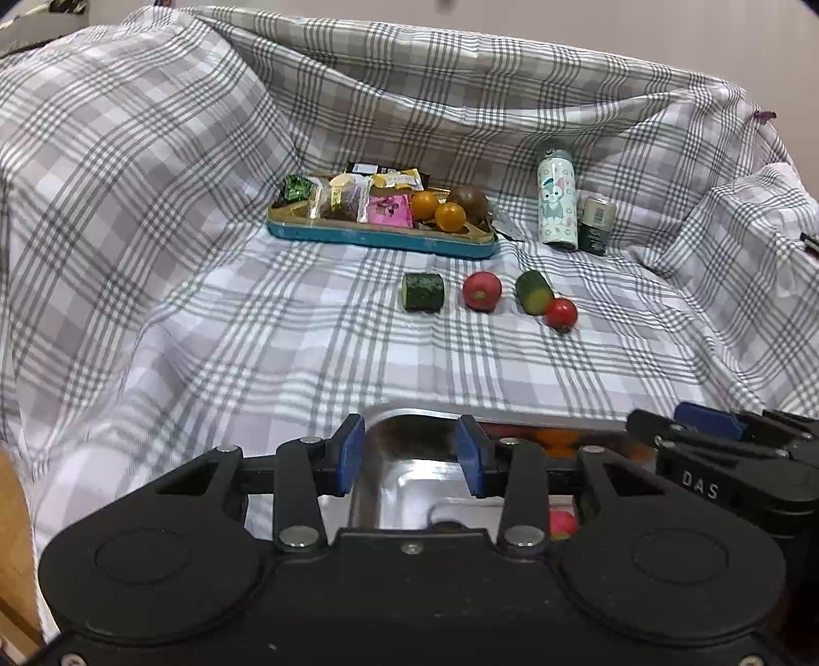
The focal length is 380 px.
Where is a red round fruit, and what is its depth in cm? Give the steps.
Pixel: (481, 290)
Edges: (472, 308), (490, 272)
Span in pixels = √((490 - 472)² + (308 - 272)²) = 40 px
Physical span ≈ 4.0 cm
Depth = focal length · physical span / span in pixels = 380 · 4.0 / 40 = 38.0 cm
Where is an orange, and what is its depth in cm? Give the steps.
Pixel: (450, 216)
Edges: (434, 217), (466, 217)
Span in pixels = 466 - 434 = 32 px
Physical span ≈ 3.9 cm
Depth = focal length · physical span / span in pixels = 380 · 3.9 / 32 = 46.3 cm
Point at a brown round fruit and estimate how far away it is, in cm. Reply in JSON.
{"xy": [425, 204], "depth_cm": 45.9}
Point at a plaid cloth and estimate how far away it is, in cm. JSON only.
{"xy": [160, 329], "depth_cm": 23.7}
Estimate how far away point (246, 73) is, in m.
0.466
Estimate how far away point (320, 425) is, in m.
0.249
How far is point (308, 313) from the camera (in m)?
0.339
